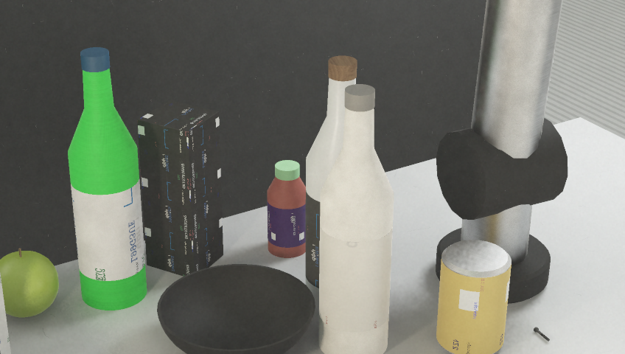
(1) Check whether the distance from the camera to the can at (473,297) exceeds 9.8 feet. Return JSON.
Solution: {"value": false}
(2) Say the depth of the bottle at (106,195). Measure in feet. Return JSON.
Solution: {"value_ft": 4.2}
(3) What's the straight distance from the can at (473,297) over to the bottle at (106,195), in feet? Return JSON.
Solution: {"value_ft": 1.3}
